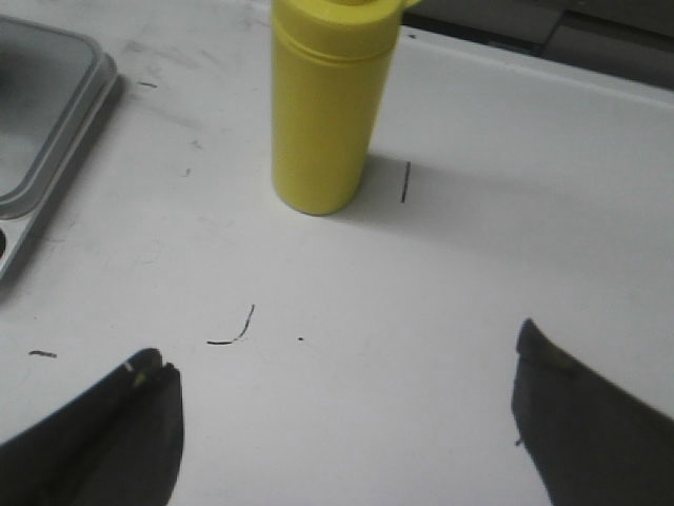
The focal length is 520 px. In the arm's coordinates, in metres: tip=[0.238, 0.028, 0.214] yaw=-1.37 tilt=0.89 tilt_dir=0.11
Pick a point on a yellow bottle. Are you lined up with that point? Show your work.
Yellow bottle: pixel (333, 44)
Spot straight below the gripper: (309, 478)
Gap right in the image ≈ 0.002 m
Gap up in the image ≈ 0.158 m
Image right, in the arm's axes = (cos(yaw), sin(yaw)) = (cos(-1.37), sin(-1.37)) = (0.199, -0.980)
Image up, in the arm's axes = (-sin(yaw), cos(yaw)) = (0.980, 0.199)
Move = gap right × image right + gap up × image up = 0.002 × (0.199, -0.980) + 0.158 × (0.980, 0.199) = (0.155, 0.029) m
Goal = tip + move = (0.238, 0.028) + (0.155, 0.029) = (0.393, 0.057) m
Distance to move = √(0.155² + 0.029²) = 0.158 m
Lined up (within 0.02 m)? 0.158 ≥ 0.02, so no
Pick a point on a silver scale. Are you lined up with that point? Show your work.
Silver scale: pixel (57, 74)
Spot straight below the gripper: (309, 478)
Gap right in the image ≈ -0.170 m
Gap up in the image ≈ 0.239 m
Image right, in the arm's axes = (cos(yaw), sin(yaw)) = (cos(-1.37), sin(-1.37)) = (0.199, -0.980)
Image up, in the arm's axes = (-sin(yaw), cos(yaw)) = (0.980, 0.199)
Move = gap right × image right + gap up × image up = -0.170 × (0.199, -0.980) + 0.239 × (0.980, 0.199) = (0.200, 0.214) m
Goal = tip + move = (0.238, 0.028) + (0.200, 0.214) = (0.438, 0.242) m
Distance to move = √(0.200² + 0.214²) = 0.293 m
Lined up (within 0.02 m)? 0.293 ≥ 0.02, so no
